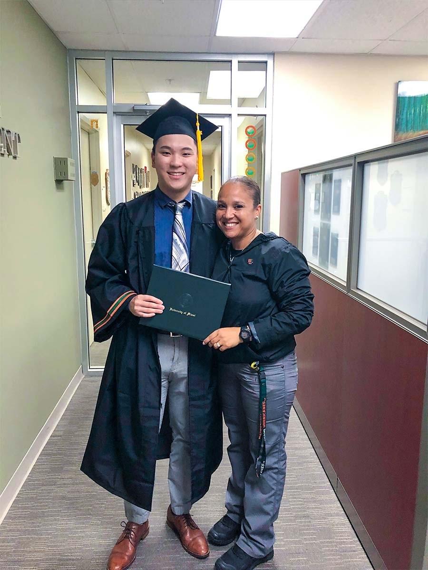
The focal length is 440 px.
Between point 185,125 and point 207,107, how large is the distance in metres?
1.96

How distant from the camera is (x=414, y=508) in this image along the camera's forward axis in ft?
4.52

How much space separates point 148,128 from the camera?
1.61 meters

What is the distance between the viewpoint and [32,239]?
2.41 m

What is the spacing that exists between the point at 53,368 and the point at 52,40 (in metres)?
2.11

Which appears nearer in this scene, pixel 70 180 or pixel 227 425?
pixel 227 425

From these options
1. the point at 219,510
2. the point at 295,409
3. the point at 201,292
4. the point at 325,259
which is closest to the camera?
the point at 201,292

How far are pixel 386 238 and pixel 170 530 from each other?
1551 millimetres

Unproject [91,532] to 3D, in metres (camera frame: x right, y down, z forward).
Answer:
(-0.53, 1.08, 1.91)

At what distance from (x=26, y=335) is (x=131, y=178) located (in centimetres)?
172

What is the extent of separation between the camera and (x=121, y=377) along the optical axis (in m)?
1.61

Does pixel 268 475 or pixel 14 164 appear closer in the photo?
pixel 268 475

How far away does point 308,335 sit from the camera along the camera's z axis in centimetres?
277

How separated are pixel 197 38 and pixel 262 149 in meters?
0.93

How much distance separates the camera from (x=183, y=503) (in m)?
1.80

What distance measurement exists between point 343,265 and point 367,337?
1.94 feet

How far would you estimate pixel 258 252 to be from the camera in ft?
4.92

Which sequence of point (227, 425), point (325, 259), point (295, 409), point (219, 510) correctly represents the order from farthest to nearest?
point (295, 409) → point (325, 259) → point (219, 510) → point (227, 425)

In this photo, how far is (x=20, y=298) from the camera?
221cm

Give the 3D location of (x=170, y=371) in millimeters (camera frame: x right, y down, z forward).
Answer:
(-159, 320, 1624)

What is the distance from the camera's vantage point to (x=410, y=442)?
142 cm

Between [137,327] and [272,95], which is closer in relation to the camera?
[137,327]

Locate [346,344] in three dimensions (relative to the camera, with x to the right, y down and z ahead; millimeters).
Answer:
(616, 277, 2039)
